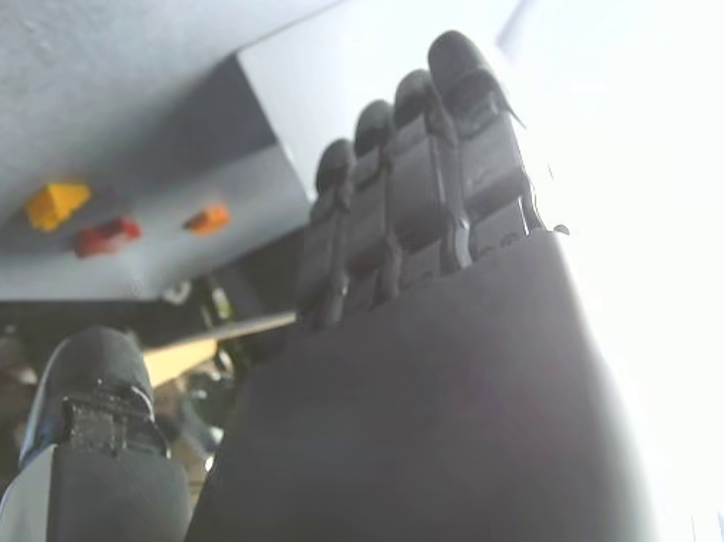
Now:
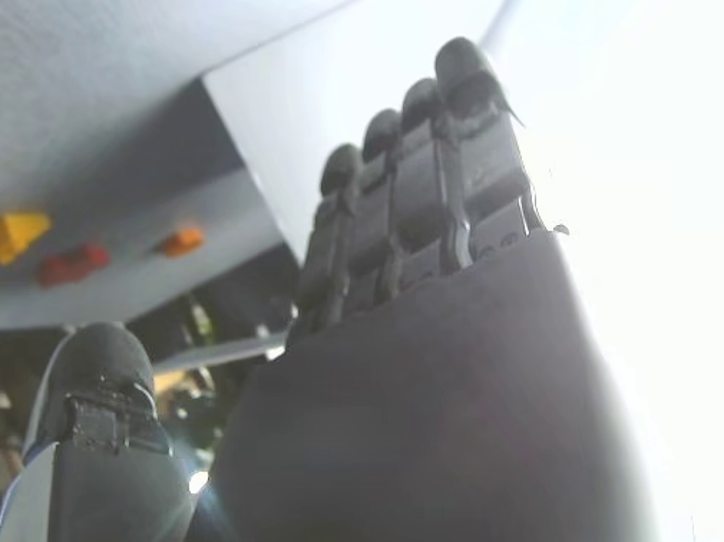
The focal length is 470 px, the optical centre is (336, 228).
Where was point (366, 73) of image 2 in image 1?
[393, 51]
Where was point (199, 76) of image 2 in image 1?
[234, 53]
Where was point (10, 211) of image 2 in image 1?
[54, 180]
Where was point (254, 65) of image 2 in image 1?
[286, 43]
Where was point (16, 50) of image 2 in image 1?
[71, 23]
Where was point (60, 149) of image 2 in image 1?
[104, 121]
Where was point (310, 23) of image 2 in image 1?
[340, 3]
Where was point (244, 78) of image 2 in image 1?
[276, 55]
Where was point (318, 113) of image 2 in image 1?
[347, 90]
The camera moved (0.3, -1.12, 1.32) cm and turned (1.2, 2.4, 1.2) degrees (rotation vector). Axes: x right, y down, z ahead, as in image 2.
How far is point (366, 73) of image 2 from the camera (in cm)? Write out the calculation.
Match in image 1: (393, 51)
Lens distortion: small
Without the rotation = (393, 51) rotated by (-1.2, -2.4, -1.2) degrees = (369, 62)
Shift in y = 62 - 73 = -11 px
Pixels from centre = 62 - 228 = -166 px
Depth = (focal length * move down - pixels from centre * move ahead) / shift = (470 * (-1.12) - (-166) * 1.32) / (-11) = (-526.4 - (-219.12)) / (-11) = -307.28 / (-11) = 27.9 cm
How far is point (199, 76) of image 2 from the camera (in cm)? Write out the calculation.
Match in image 1: (234, 53)
Lens distortion: small
Without the rotation = (234, 53) rotated by (-1.2, -2.4, -1.2) degrees = (210, 65)
Shift in x = 210 - 199 = 11 px
Pixels from centre = 210 - 336 = -126 px
Depth = (focal length * move right - pixels from centre * move ahead) / shift = (470 * 0.3 - (-126) * 1.32) / 11 = (141 - (-166.32)) / 11 = 307.32 / 11 = 27.9 cm
